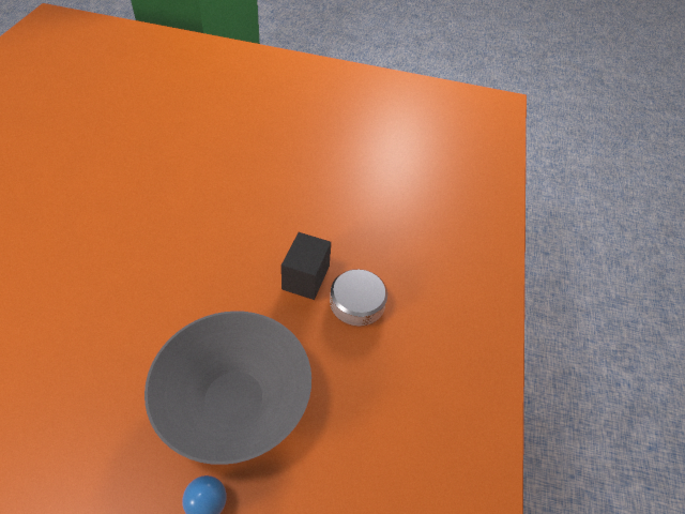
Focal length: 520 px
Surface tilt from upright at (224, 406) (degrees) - 90°
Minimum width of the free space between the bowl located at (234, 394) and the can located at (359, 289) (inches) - 3.5 inches
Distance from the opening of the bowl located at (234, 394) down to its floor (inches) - 2.1 inches
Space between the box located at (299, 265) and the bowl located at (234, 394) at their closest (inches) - 3.3 inches
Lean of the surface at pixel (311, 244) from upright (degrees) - 90°
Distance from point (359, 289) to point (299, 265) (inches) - 3.8 inches
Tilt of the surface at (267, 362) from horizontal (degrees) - 39°
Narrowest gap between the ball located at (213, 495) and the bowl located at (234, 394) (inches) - 0.7 inches
